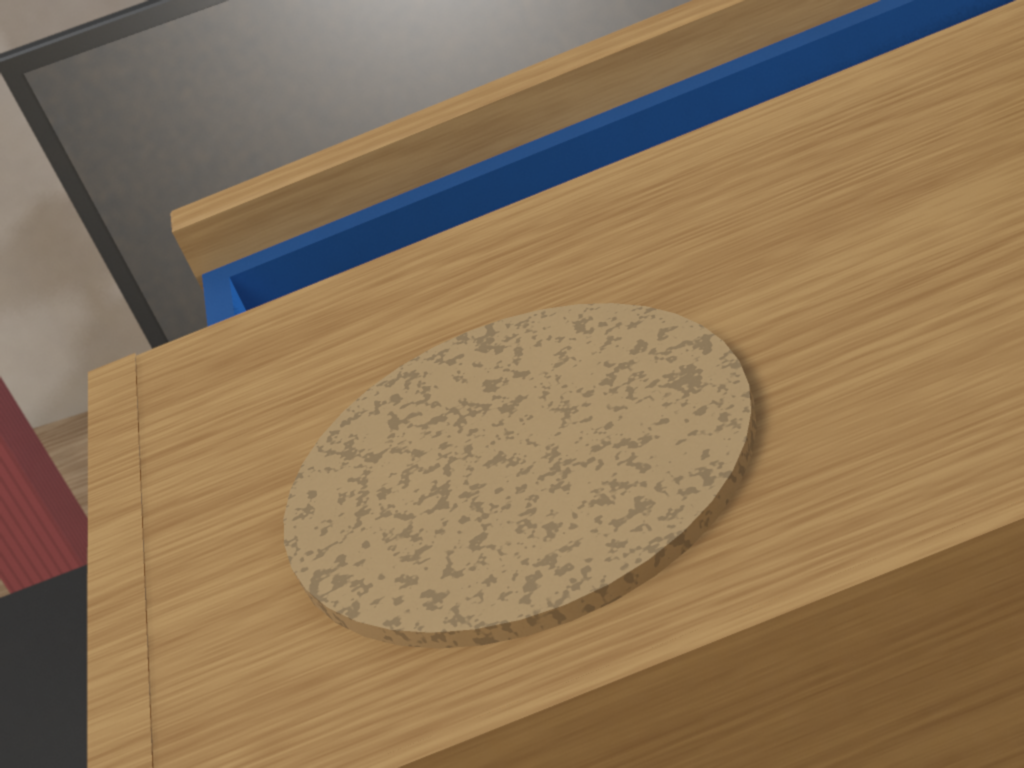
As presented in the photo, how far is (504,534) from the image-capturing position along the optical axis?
0.33 m

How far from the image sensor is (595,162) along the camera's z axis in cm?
52.2

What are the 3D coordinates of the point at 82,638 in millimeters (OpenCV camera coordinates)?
(-305, 181, 1287)

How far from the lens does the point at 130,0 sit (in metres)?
2.69

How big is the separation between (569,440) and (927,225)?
0.09 meters

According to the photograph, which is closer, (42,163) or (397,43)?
(397,43)

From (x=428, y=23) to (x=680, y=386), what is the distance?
451 mm

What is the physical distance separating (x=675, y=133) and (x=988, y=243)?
0.580ft

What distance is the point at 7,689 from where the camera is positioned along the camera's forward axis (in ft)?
4.16

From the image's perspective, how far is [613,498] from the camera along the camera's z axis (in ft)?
1.07

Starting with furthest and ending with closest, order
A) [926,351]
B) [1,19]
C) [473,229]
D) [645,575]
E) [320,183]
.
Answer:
[1,19], [320,183], [473,229], [926,351], [645,575]

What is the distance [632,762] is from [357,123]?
0.52 meters

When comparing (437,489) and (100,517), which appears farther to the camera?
(100,517)

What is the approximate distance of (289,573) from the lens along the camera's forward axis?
0.35 metres

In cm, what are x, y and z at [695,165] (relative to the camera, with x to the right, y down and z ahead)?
(4.2, -5.0, 41.8)

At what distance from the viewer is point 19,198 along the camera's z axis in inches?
112.80

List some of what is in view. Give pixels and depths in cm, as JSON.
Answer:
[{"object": "coaster", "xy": [520, 475], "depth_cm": 34.1}]

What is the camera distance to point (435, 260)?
423 millimetres
